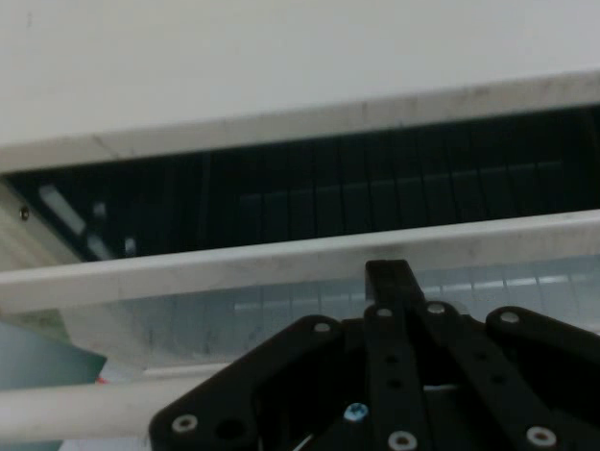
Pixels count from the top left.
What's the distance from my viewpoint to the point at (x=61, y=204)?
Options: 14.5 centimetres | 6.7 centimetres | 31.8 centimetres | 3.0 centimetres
31.8 centimetres
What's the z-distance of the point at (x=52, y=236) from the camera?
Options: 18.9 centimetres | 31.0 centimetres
31.0 centimetres
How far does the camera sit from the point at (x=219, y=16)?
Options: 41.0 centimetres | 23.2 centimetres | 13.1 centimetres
23.2 centimetres
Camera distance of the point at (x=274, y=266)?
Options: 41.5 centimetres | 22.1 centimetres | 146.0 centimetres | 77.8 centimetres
22.1 centimetres
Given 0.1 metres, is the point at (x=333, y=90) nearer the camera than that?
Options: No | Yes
No
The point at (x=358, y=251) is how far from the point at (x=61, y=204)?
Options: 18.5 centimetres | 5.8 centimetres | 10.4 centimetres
18.5 centimetres
